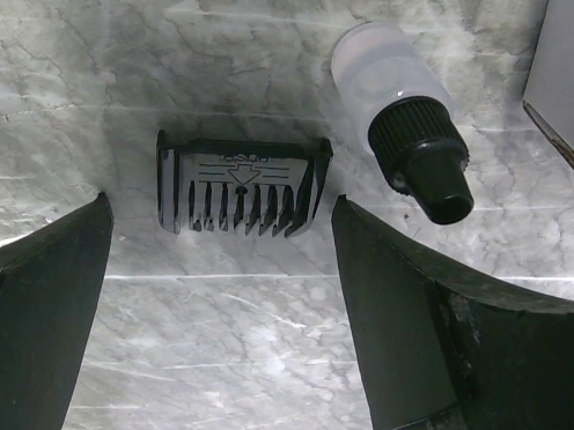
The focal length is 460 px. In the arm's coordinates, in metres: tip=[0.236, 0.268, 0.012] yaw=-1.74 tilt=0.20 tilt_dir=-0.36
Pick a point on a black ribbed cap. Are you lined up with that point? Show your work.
Black ribbed cap: pixel (418, 146)
Spot straight below the gripper: (219, 211)
Gap right in the picture ≈ 0.038 m
Gap up in the picture ≈ 0.057 m
Picture right, in the arm's axes = (cos(yaw), sin(yaw)) = (cos(-1.74), sin(-1.74)) = (-0.168, -0.986)
Picture up, in the arm's axes = (-sin(yaw), cos(yaw)) = (0.986, -0.168)
Move = gap right × picture right + gap up × picture up = 0.038 × (-0.168, -0.986) + 0.057 × (0.986, -0.168) = (0.050, -0.047) m
Goal = tip + move = (0.236, 0.268) + (0.050, -0.047) = (0.286, 0.221) m
Distance to move = √(0.050² + (-0.047)²) = 0.069 m
Lined up (within 0.02 m)? 0.069 ≥ 0.02, so no
